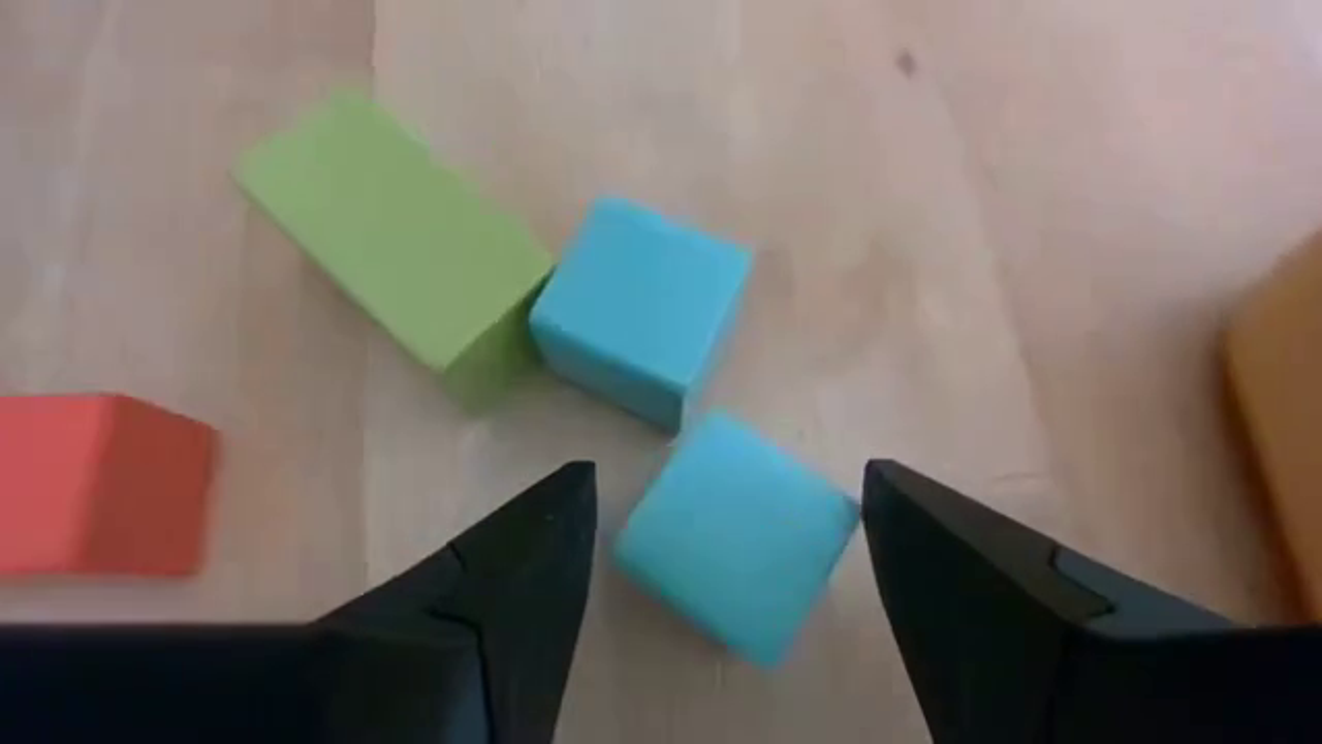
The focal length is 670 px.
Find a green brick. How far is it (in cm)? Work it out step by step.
Location: (428, 255)
Edge pixels: (298, 124), (536, 356)
Size in the image = sqrt((536 - 298)^2 + (356 - 124)^2) = 332 px
Actual size ≈ 6.1 cm
Distance from the camera = focal length * actual size / size in the image = 670 * 6.1 / 332 = 12.3 cm
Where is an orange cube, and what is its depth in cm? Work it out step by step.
Location: (108, 461)
Edge pixels: (108, 395), (108, 573)
Size in the image = 573 - 395 = 178 px
Actual size ≈ 2.9 cm
Distance from the camera = focal length * actual size / size in the image = 670 * 2.9 / 178 = 10.9 cm
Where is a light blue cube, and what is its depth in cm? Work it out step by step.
Location: (732, 540)
Edge pixels: (655, 482), (820, 591)
Size in the image = sqrt((820 - 655)^2 + (591 - 482)^2) = 198 px
Actual size ≈ 3.1 cm
Distance from the camera = focal length * actual size / size in the image = 670 * 3.1 / 198 = 10.5 cm
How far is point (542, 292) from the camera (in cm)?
11.4
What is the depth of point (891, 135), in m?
0.159
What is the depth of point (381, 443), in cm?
13.6
